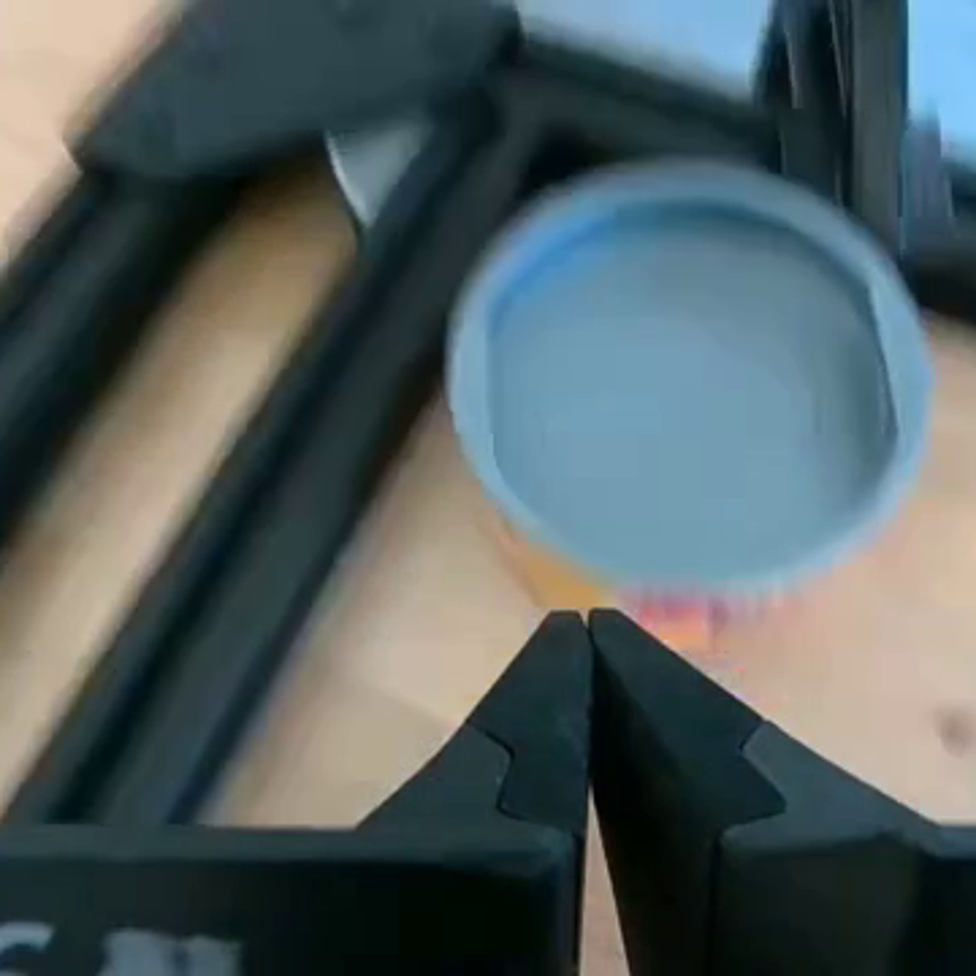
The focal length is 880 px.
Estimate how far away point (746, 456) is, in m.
0.123
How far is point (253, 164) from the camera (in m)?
0.153
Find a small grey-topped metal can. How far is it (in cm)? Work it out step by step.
Location: (692, 364)
Edge pixels: (494, 505), (882, 255)
Span in the image = √((882 - 494)² + (505 - 255)²) = 462 px
Actual span ≈ 6.6 cm
Distance = focal length · actual span / span in the image = 880 · 6.6 / 462 = 12.6 cm
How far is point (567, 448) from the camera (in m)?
0.125
